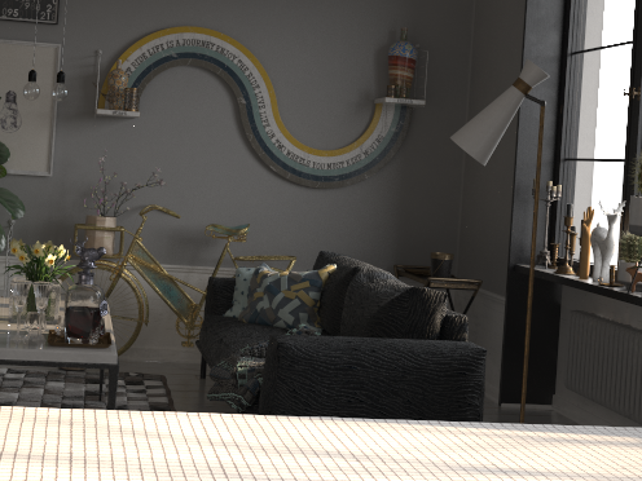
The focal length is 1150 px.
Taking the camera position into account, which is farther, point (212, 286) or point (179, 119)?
point (179, 119)

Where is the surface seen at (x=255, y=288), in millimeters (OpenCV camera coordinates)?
(-350, 256, 6118)

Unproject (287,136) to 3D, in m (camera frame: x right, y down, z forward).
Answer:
(-0.21, -0.65, 7.10)

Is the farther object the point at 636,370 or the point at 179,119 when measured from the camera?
the point at 179,119

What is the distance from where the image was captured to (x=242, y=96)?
7.02 meters

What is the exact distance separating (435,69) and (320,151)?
925 millimetres

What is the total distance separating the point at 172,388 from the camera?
628 cm

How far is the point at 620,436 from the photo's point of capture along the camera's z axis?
2.27 metres

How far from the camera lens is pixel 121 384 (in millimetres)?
6187

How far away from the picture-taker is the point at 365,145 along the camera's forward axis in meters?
7.21

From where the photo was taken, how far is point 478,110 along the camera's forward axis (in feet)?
23.5

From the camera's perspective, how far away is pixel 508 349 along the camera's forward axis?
6.49 meters

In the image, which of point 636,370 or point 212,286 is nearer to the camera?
point 636,370

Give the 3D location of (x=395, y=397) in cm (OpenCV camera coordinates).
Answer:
(29, 61, 452)

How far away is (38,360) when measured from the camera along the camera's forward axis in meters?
4.27

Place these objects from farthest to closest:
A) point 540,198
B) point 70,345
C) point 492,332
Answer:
point 492,332 > point 540,198 > point 70,345

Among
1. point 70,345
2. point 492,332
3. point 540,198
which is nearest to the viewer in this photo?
point 70,345

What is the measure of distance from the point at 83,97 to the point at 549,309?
3.01m

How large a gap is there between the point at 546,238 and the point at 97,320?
2.84 m

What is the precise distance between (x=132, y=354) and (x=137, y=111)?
1.50 m

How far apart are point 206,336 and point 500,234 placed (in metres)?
1.84

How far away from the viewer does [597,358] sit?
19.2ft

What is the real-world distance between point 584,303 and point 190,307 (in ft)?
7.32
